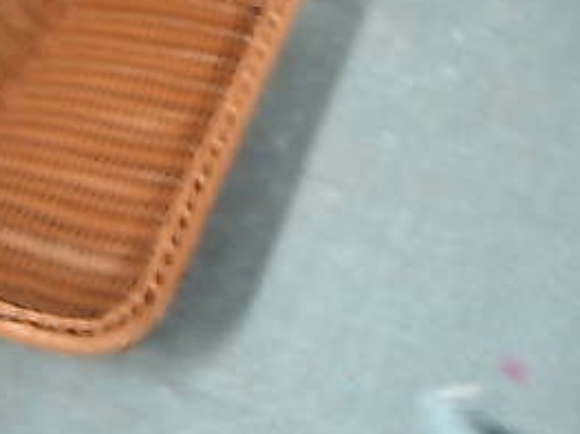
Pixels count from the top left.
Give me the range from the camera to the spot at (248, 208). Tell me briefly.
It's about 0.502 metres away.
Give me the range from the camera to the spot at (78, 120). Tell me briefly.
It's about 0.541 metres away.
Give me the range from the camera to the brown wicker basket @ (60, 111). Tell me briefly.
It's about 0.546 metres away.
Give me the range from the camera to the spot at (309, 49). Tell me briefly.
It's about 0.564 metres away.
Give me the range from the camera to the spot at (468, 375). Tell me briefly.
It's about 0.443 metres away.
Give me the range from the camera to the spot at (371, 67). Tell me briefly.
It's about 0.551 metres away.
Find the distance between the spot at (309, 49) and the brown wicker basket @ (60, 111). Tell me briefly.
Close to 0.144 metres.
